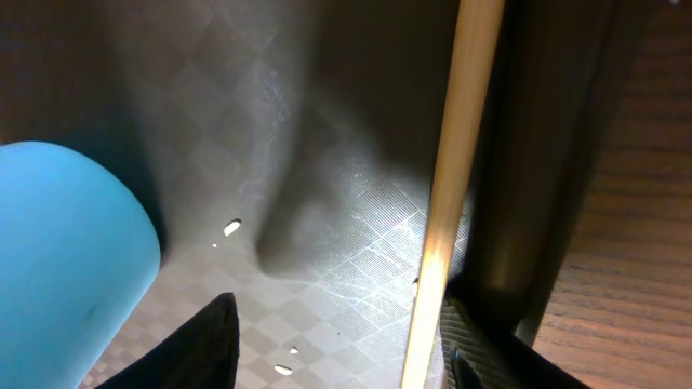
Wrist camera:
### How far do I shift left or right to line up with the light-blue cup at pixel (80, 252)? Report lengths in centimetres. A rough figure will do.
left by 6

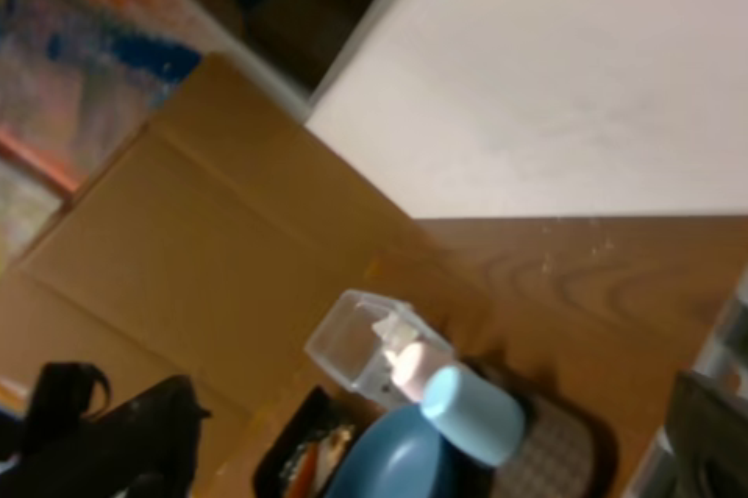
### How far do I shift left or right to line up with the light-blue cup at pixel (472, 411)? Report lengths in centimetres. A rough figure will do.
right by 3

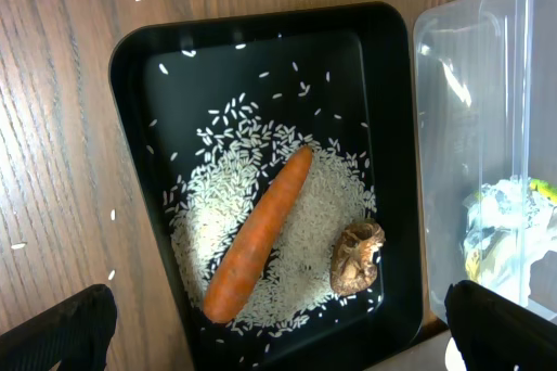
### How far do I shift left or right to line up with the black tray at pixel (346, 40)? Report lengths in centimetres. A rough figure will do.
right by 5

